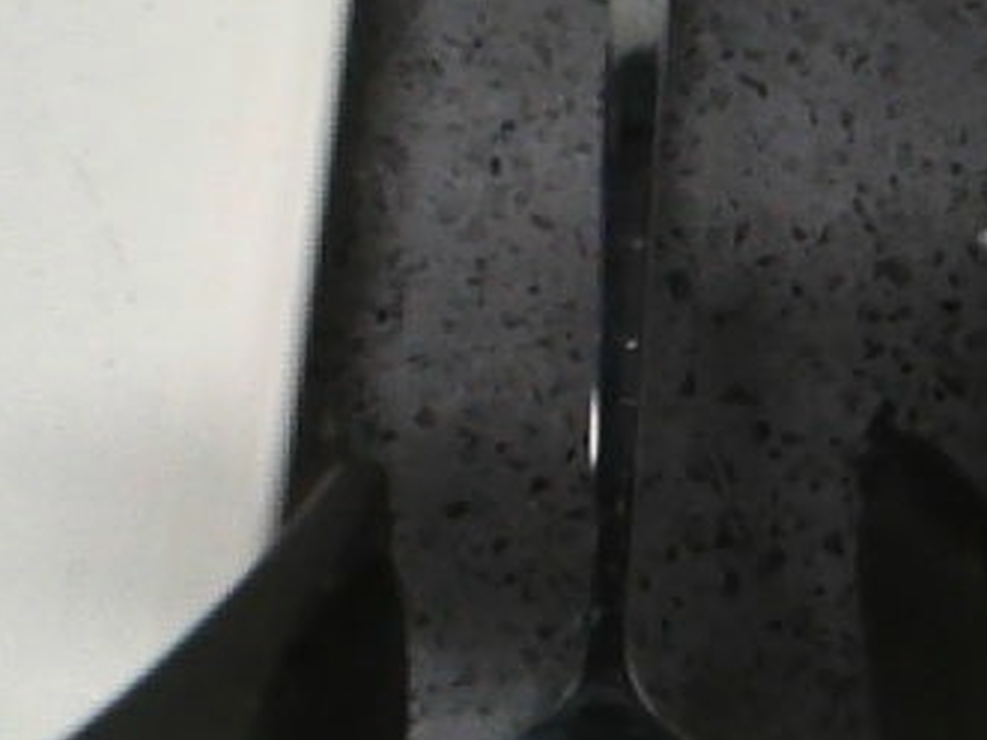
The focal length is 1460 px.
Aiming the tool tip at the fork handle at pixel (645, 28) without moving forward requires 1 mm right and 25 mm up.
